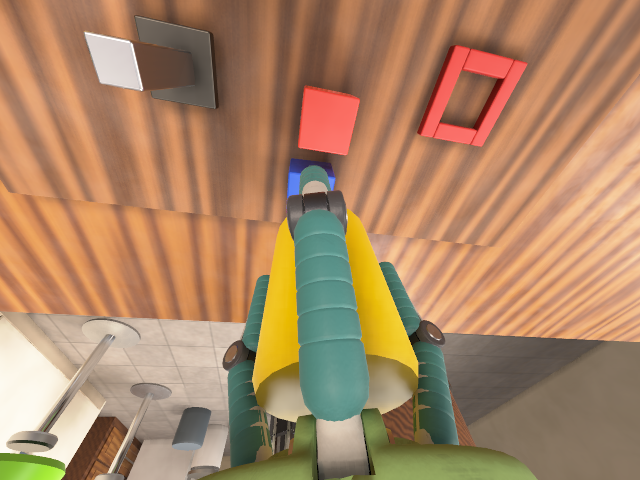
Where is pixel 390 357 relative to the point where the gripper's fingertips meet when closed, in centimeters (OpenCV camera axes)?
(2.1, 2.8, -5.9)

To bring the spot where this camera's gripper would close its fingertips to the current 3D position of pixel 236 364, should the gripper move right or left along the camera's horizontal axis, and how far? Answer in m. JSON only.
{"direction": "left", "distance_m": 0.040}

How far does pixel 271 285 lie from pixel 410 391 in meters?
0.073

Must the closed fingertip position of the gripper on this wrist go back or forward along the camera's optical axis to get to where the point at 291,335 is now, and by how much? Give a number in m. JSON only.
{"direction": "back", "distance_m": 0.055}

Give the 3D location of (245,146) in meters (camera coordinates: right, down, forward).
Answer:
(-0.087, -0.109, 0.265)

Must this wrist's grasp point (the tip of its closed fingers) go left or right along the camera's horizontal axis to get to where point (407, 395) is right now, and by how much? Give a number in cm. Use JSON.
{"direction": "right", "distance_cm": 3.3}

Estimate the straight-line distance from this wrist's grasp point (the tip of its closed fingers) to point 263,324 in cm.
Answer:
5.1

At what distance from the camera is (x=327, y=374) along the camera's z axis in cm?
4.0

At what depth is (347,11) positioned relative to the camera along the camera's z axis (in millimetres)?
204

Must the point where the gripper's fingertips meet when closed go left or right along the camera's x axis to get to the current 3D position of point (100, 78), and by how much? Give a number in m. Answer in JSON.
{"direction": "left", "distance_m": 0.138}

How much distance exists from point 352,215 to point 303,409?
4.17 inches

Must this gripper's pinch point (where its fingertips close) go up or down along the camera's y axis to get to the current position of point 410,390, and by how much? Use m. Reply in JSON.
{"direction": "down", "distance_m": 0.049}

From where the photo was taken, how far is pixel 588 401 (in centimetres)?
236.8

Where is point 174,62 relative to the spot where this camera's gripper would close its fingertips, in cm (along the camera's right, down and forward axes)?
(-11.5, -14.8, 4.6)

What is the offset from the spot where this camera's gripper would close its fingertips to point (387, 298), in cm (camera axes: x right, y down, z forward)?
(2.7, 1.6, -3.4)

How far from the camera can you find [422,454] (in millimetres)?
34

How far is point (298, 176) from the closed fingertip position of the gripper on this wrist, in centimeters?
13.3

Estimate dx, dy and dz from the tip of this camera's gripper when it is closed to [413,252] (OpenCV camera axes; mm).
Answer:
(163, 12, 268)

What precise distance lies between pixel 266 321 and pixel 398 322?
5.3 cm

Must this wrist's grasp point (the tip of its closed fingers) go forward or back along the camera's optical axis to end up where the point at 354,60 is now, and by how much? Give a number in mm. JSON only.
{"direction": "forward", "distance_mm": 92}
